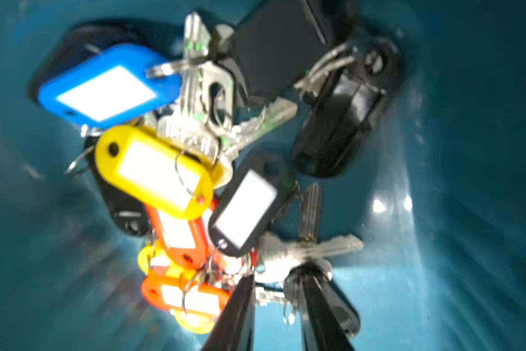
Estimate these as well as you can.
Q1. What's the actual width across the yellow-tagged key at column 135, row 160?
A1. Approximately 23 mm

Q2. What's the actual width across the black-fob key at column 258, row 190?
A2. Approximately 22 mm

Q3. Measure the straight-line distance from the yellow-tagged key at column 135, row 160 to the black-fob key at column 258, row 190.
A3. Approximately 46 mm

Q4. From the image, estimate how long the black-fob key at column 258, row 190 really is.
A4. Approximately 46 mm

